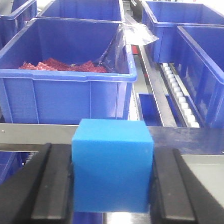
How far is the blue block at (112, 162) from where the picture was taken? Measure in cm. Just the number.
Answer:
10.5
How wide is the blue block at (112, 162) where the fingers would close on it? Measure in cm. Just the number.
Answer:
3.3
